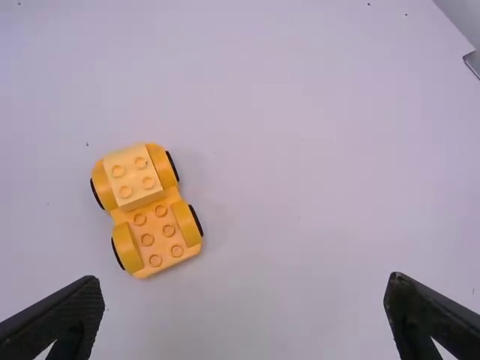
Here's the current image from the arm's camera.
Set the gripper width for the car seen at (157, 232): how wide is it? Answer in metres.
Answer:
around 0.050 m
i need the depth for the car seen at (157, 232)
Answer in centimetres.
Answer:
around 21.0 cm
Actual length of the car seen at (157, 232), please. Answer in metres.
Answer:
around 0.089 m
